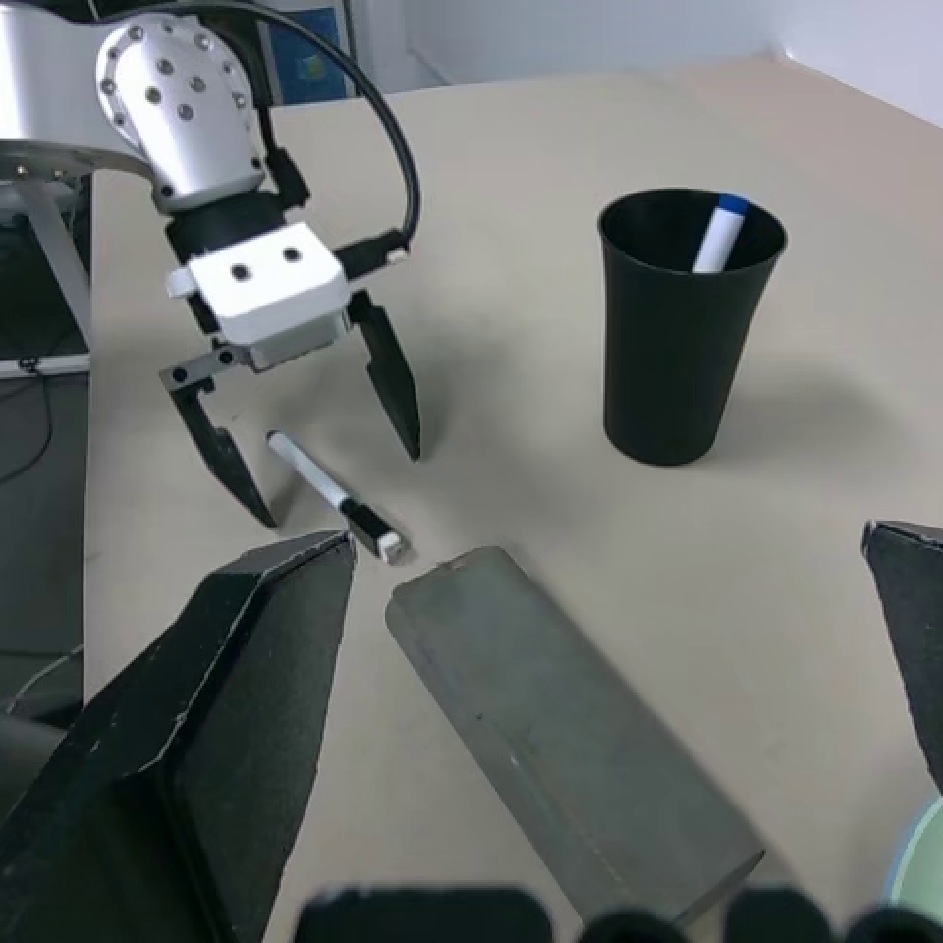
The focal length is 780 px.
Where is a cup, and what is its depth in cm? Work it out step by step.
Location: (676, 325)
Edges: (692, 191), (692, 460)
Span in the image = 460 - 191 = 269 px
Actual span: about 12.4 cm
Distance = focal length * actual span / span in the image = 780 * 12.4 / 269 = 36.0 cm
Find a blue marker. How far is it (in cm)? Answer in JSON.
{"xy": [729, 217], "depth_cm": 33.4}
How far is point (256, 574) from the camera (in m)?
0.078
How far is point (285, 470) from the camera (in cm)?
36.9
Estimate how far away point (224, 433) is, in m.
0.344
